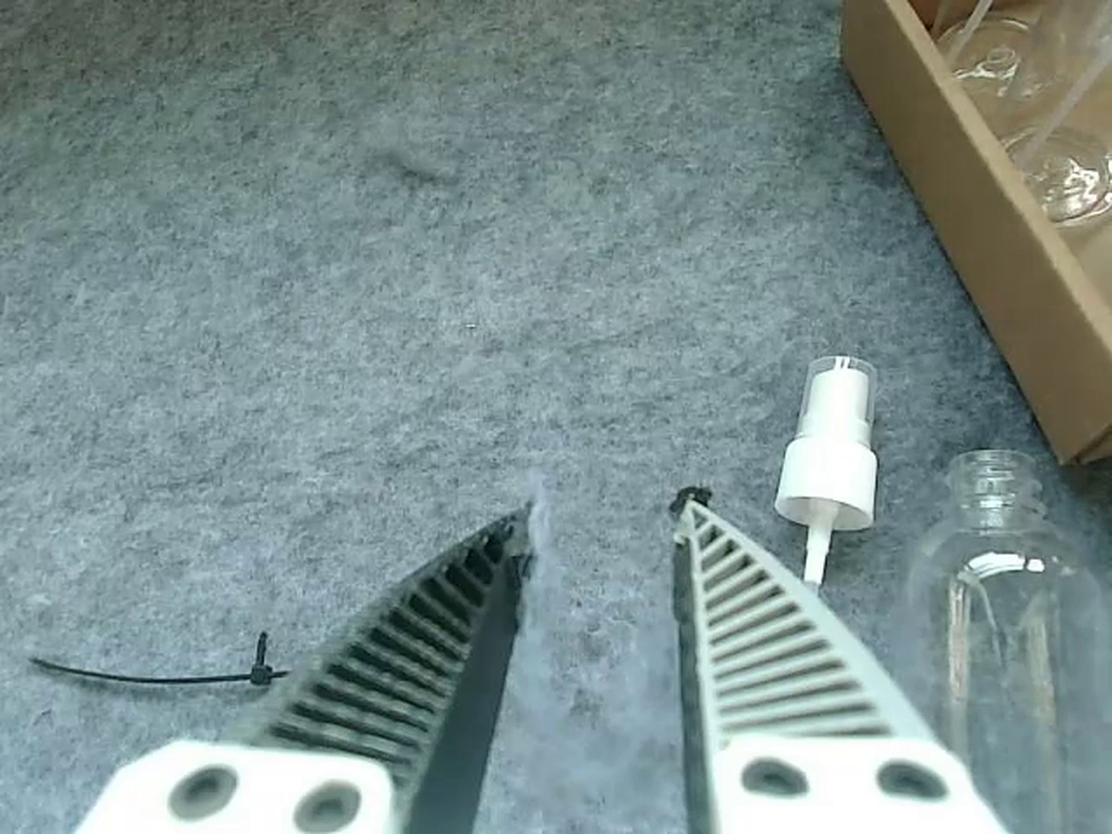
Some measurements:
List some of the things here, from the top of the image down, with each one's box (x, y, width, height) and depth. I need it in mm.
- brown cardboard box: [843, 0, 269, 462]; 186 mm
- white spray pump: [775, 356, 102, 230]; 190 mm
- clear plastic bottle: [895, 450, 217, 384]; 186 mm
- black cable tie: [30, 632, 258, 54]; 213 mm

